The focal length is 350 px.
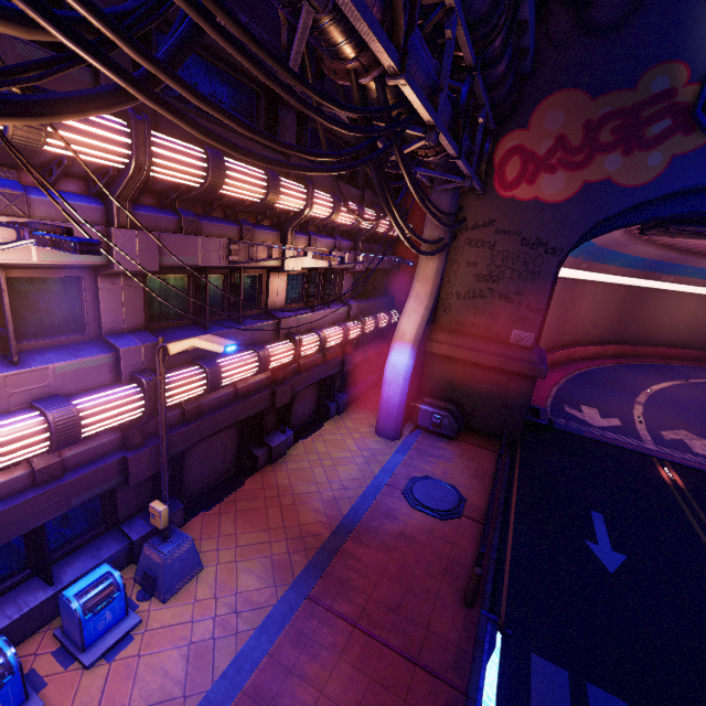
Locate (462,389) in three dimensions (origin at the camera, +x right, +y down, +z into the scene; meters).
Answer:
(5.33, 1.80, 17.16)

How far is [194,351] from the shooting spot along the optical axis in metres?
8.68

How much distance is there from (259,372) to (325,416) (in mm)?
7117

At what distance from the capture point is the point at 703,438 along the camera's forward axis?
805 inches

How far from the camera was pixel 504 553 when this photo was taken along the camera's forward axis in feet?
34.4

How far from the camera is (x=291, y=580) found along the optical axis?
8.59 meters

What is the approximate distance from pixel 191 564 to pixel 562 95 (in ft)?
64.5

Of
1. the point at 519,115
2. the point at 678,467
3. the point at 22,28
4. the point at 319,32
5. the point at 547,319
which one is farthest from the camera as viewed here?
the point at 547,319

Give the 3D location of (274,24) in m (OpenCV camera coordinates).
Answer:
(-1.90, -7.89, 8.48)

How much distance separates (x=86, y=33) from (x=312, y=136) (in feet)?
32.3

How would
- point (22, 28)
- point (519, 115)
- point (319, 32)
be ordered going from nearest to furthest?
point (22, 28)
point (319, 32)
point (519, 115)

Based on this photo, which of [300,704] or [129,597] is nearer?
[300,704]

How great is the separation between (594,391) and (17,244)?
3161cm

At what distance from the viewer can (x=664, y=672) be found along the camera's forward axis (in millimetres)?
7805

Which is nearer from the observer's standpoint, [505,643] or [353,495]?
[505,643]

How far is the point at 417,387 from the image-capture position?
57.6 feet

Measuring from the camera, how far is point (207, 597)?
7953 millimetres

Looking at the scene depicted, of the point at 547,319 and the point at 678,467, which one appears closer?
the point at 678,467

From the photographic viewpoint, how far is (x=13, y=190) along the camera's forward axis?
5.25 metres

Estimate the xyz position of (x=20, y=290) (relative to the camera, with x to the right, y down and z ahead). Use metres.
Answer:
(-5.65, -1.06, 6.00)

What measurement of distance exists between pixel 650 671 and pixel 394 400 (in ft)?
32.9

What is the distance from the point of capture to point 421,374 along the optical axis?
17.7 m

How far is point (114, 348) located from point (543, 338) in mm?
30228
